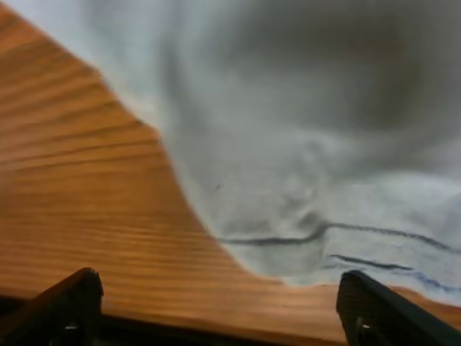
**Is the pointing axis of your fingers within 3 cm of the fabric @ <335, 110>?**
no

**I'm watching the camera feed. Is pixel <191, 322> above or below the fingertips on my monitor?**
below

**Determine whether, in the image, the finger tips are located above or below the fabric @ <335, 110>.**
below

